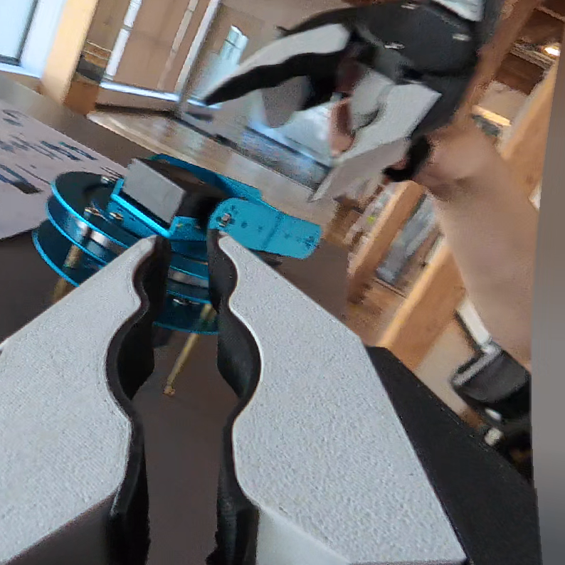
Identify the one closer to the camera: the spot at pixel (492, 499) or the spot at pixel (498, 235).
Answer:
the spot at pixel (492, 499)
closer one? the spot at pixel (405, 102) / the spot at pixel (113, 524)
Answer:
the spot at pixel (113, 524)
What distance is the spot at pixel (161, 192) from the camera at, in centimetres? No need to be exact.
Answer:
27 centimetres
How far is it from the spot at pixel (247, 204) over to the spot at pixel (40, 510), in centimetres? No need to be exact.
Answer:
24 centimetres
Could you work out the distance between the spot at pixel (161, 192) and the spot at pixel (405, 102), in centimetres? No need to be exact.
Answer:
16 centimetres
Out of the spot at pixel (247, 204) and the spot at pixel (40, 510), which is closer in?
Answer:
the spot at pixel (40, 510)
